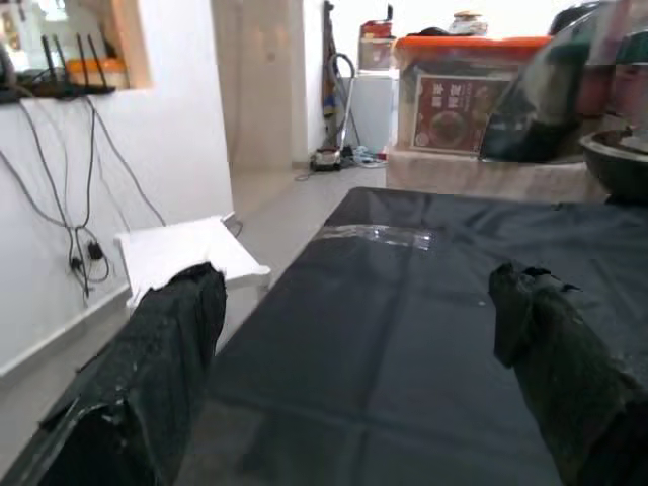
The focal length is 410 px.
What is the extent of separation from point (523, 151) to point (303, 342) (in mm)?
829

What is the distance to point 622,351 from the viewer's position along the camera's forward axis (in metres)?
0.07

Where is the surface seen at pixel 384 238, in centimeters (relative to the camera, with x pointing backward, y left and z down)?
(-58.0, -8.7, -0.6)

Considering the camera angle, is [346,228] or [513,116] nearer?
[346,228]

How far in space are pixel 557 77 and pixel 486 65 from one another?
0.505ft

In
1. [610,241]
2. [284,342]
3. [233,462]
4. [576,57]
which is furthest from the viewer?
[576,57]

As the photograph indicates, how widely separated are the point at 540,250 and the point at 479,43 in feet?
2.07

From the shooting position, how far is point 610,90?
920mm

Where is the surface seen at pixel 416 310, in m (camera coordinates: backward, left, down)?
(-0.420, -0.096, 0.069)

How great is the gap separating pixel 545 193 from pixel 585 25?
36.1cm

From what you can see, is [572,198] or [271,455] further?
[572,198]

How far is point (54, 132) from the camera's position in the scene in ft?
4.40

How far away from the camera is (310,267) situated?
1.661ft

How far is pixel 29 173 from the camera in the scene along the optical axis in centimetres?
128.5

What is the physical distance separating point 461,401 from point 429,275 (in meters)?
0.19

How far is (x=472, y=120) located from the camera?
1.01 m

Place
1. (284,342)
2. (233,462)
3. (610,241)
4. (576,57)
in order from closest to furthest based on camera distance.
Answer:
(233,462), (284,342), (610,241), (576,57)

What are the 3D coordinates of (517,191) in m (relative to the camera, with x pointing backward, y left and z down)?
(-1.002, -0.476, -0.124)

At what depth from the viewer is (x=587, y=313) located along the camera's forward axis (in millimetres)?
76

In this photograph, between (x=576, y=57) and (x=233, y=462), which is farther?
(x=576, y=57)

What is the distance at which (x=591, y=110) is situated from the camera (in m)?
0.94

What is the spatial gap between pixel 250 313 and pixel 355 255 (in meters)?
0.17

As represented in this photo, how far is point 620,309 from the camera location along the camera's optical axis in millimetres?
417
